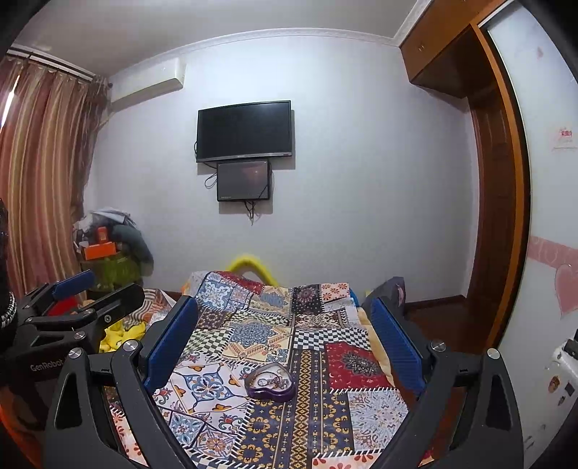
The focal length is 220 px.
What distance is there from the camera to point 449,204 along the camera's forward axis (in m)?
1.53

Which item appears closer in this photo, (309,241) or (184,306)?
(184,306)

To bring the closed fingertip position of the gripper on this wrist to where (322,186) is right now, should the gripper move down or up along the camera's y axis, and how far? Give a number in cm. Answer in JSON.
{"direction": "up", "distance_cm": 42.2}

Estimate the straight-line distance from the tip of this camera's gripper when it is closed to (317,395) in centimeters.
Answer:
36.9

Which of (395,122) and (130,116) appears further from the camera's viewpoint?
(130,116)

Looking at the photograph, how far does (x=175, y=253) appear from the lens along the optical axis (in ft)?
5.76

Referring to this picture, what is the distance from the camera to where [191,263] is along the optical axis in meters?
1.76

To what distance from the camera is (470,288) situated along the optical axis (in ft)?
5.05

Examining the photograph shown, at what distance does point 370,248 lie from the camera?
1647 mm

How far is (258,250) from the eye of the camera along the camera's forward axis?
1707 mm

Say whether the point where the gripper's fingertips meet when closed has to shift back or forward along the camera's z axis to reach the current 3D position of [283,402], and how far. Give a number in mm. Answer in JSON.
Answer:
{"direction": "forward", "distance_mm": 225}

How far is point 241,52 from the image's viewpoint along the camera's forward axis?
142.4 cm

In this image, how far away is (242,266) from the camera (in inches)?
67.07

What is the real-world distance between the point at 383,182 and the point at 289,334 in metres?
1.41

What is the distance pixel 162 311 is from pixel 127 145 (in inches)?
66.94

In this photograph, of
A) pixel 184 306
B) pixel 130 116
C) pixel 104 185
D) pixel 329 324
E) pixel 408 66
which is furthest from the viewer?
pixel 104 185

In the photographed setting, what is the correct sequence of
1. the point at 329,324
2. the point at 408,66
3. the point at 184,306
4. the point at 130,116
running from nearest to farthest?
the point at 184,306
the point at 329,324
the point at 408,66
the point at 130,116

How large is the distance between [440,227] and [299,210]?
1245mm

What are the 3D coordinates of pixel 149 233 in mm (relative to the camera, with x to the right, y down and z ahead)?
(-1176, -47, 1740)

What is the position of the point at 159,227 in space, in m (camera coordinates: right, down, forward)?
(-1.055, -0.098, 1.726)

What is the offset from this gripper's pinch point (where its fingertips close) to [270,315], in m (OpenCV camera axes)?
(-0.044, 0.256, 0.688)

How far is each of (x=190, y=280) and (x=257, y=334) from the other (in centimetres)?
52.3

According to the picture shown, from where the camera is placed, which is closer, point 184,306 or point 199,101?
point 184,306

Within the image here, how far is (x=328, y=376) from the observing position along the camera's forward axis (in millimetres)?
418

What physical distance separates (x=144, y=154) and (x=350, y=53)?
2.03 m

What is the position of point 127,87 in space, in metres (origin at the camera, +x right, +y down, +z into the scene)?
(-1.487, -1.465, 1.386)

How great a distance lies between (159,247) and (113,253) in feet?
1.46
